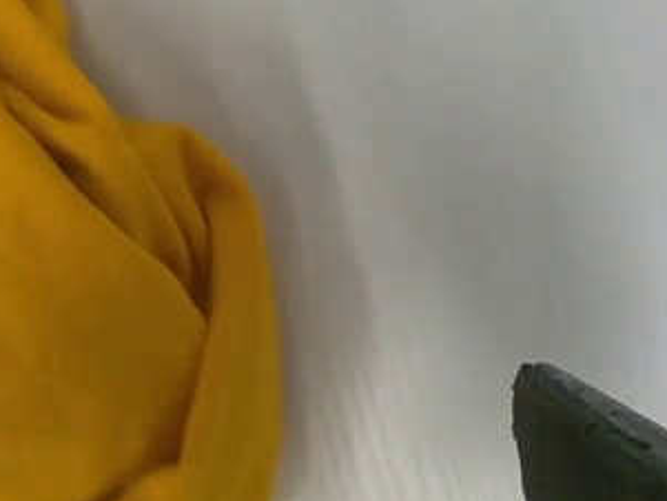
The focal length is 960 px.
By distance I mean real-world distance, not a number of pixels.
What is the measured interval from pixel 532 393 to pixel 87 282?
4.13 inches

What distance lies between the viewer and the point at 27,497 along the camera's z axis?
0.203m

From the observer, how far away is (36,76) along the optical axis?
22.3 centimetres

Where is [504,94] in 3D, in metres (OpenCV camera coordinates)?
(0.037, -0.035, 0.217)

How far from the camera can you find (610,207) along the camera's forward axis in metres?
0.212

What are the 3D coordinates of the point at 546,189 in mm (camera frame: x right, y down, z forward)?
(46, -13, 215)

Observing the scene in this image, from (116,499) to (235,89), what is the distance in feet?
0.327

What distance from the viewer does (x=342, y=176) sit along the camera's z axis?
8.91 inches

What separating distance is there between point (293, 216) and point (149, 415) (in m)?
0.058

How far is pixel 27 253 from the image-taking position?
205 millimetres

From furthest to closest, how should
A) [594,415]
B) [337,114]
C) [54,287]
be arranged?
[337,114], [54,287], [594,415]

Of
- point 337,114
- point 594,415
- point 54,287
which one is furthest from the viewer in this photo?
point 337,114

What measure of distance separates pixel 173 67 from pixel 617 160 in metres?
0.106

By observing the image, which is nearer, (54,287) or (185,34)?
(54,287)

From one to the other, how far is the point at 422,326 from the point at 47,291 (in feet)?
0.279

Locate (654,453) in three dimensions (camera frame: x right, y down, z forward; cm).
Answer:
(3.5, 2.2, 10.8)

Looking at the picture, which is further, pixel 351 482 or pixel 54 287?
pixel 351 482

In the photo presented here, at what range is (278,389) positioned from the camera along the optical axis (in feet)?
0.731

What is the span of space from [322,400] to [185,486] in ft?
0.138

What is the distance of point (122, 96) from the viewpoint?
239 millimetres

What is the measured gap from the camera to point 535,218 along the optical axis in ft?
0.709

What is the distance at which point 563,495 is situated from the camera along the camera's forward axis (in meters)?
0.131
